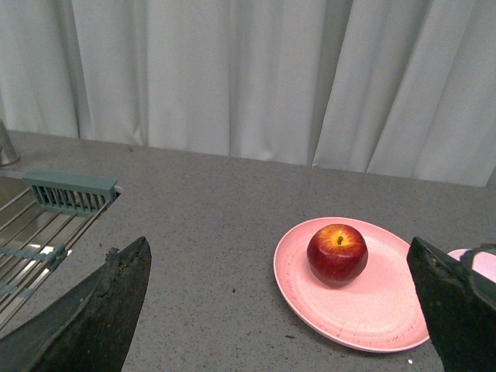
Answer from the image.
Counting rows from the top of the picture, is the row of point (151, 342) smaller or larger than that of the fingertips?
larger
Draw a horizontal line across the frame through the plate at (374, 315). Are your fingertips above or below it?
above
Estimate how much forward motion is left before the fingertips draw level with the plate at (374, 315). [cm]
~19 cm
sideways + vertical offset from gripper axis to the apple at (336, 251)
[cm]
11 cm to the right, then 20 cm down
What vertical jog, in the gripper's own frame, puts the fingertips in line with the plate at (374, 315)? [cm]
27 cm down
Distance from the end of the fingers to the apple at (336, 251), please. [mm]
~321 mm
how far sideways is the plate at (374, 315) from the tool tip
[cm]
16 cm to the right
